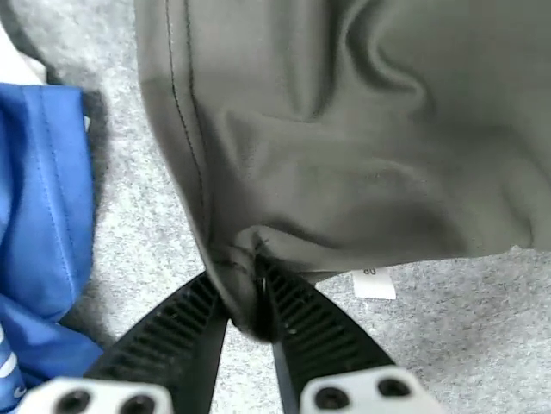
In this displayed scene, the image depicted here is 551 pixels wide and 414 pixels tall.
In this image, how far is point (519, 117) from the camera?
15.5cm

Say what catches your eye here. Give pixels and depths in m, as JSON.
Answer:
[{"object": "blue cloth", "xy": [39, 216], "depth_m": 0.154}, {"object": "olive shirt", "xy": [344, 147], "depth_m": 0.155}]

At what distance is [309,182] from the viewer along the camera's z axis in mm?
159

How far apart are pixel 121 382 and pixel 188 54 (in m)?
0.102

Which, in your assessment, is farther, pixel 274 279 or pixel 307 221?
pixel 307 221

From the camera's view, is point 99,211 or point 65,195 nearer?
point 65,195

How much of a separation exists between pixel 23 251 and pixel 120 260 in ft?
0.151

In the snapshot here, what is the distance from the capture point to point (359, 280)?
0.681ft

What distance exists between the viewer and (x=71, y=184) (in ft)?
0.503

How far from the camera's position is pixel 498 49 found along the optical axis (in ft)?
0.466

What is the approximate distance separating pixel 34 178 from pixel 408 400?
0.463 feet

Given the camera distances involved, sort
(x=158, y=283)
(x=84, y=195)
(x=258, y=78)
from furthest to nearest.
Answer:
1. (x=158, y=283)
2. (x=84, y=195)
3. (x=258, y=78)

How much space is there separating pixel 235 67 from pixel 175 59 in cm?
2.1

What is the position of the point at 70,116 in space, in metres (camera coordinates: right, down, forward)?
(-0.070, -0.031, 0.141)

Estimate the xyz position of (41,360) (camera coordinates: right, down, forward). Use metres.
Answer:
(-0.108, 0.077, 0.190)

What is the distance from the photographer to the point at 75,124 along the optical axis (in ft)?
0.468

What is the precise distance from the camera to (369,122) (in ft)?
0.495

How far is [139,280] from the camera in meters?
0.202
